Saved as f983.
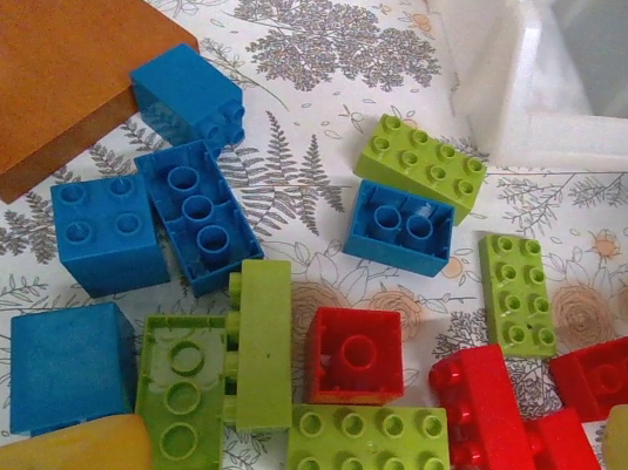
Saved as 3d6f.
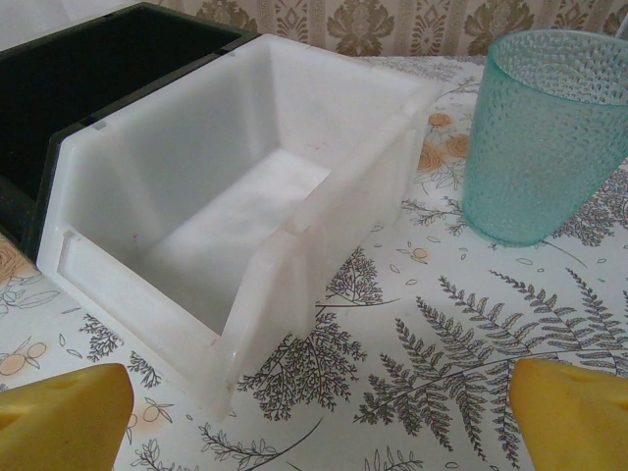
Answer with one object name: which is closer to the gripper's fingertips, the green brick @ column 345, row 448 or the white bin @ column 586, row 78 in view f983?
The green brick
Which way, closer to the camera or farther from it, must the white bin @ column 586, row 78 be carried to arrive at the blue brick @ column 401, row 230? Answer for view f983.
Closer
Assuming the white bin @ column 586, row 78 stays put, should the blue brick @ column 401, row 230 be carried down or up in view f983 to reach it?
Up
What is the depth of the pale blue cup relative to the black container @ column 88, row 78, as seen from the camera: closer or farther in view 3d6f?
Closer
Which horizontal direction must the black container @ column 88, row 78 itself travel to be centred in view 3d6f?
Right
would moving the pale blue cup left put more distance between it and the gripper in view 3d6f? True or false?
False
